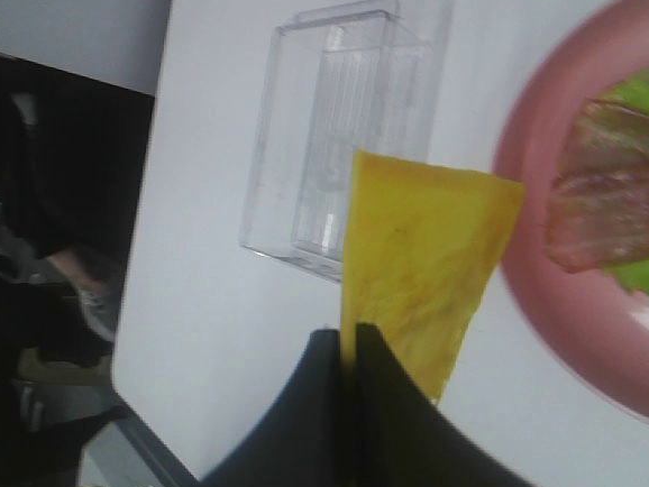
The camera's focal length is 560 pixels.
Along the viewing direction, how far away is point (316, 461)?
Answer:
Roughly 2.8 inches.
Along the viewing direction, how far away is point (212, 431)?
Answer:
Roughly 22.1 inches.
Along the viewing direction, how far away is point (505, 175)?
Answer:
Roughly 12.8 inches.
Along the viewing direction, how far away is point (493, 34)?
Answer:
Roughly 14.4 inches.
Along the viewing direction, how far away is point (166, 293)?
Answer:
Roughly 25.9 inches.
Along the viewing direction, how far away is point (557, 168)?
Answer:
Roughly 11.7 inches.
